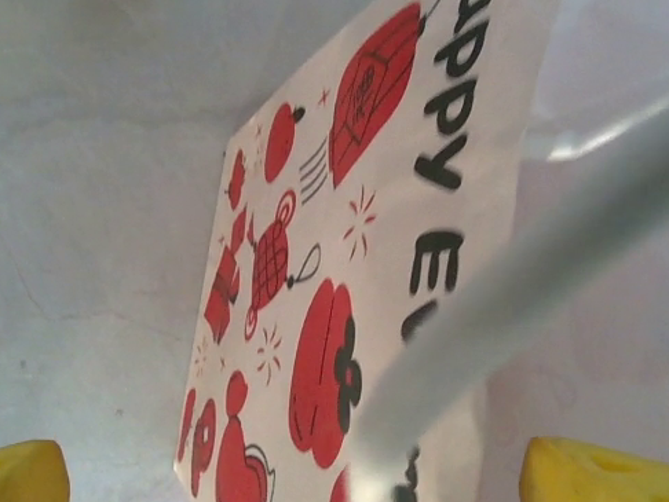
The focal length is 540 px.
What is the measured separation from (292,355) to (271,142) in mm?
114

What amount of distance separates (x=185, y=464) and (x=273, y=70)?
0.253 meters

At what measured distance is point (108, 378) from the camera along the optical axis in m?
0.305

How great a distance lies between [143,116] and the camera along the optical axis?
0.326 metres

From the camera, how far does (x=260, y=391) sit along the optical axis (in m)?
0.200

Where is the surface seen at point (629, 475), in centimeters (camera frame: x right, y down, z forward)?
(4.1, 3.1, 7.7)

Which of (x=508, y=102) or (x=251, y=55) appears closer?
(x=508, y=102)

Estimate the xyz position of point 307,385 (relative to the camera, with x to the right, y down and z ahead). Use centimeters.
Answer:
(-0.8, 4.1, 16.4)

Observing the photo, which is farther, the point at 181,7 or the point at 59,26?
the point at 181,7

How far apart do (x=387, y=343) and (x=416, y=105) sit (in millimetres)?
59

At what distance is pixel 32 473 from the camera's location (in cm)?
7.8

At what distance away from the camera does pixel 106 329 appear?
1.006 ft

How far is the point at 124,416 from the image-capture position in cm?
30.7

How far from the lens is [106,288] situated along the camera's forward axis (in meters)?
0.309

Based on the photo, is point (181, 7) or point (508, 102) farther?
point (181, 7)

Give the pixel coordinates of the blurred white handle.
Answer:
(544, 304)

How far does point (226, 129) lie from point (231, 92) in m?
0.026

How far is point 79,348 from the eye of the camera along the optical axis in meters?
0.300
